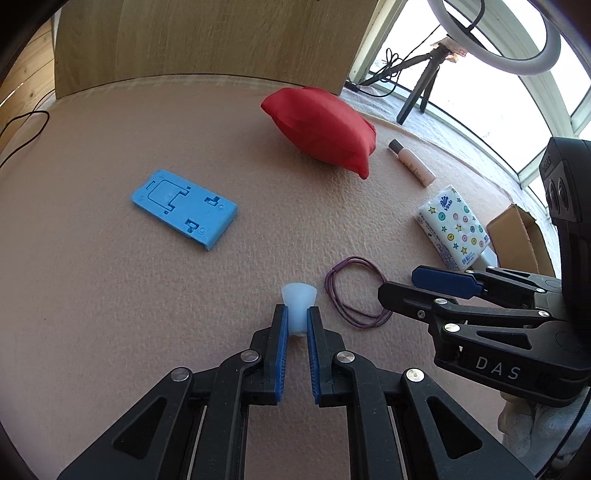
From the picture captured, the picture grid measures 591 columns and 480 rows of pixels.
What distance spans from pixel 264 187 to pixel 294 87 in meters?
0.220

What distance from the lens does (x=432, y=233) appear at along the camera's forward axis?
0.614ft

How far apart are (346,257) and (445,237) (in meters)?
0.102

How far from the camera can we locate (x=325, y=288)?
5.72 inches

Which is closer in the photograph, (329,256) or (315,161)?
(329,256)

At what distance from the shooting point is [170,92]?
0.666ft

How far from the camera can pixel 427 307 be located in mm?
106

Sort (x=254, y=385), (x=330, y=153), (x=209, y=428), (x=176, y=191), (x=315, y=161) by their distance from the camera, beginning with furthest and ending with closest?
1. (x=315, y=161)
2. (x=330, y=153)
3. (x=176, y=191)
4. (x=254, y=385)
5. (x=209, y=428)

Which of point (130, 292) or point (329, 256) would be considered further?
point (329, 256)

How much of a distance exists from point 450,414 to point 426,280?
0.128 metres

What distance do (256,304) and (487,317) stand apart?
12.6cm

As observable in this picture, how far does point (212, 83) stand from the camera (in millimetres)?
230

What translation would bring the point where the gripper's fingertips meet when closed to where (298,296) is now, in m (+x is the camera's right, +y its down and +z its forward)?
(0.001, -0.010, -0.006)

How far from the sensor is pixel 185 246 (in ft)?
0.434

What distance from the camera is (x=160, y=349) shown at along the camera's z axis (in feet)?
0.334

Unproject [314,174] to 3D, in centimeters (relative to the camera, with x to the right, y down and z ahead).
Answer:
(1.5, -6.8, 19.0)

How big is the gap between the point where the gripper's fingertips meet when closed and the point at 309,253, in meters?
0.042

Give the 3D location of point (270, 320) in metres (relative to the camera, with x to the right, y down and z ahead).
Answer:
(-0.015, 0.040, 0.128)

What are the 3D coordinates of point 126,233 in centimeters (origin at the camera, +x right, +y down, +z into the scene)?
(-11.6, -1.2, 12.3)

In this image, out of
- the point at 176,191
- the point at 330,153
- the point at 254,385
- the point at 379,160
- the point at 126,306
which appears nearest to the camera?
the point at 254,385

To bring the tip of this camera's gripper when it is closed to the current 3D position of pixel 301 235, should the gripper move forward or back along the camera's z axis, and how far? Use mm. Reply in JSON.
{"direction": "forward", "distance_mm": 28}

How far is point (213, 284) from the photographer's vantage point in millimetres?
128

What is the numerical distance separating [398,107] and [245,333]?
0.486m

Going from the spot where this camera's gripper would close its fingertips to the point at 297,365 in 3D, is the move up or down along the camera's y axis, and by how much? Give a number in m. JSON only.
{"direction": "down", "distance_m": 0.031}

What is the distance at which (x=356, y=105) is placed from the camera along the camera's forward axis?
0.298 metres

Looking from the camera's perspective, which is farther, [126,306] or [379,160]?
[379,160]

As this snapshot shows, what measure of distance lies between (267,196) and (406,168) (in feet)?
0.606
